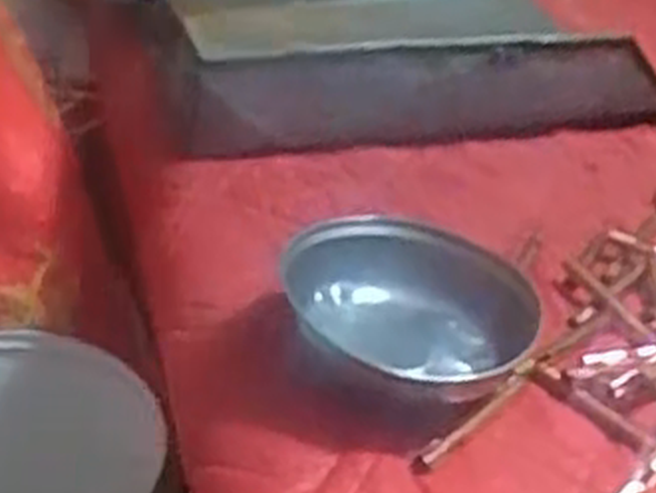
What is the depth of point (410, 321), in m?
0.589
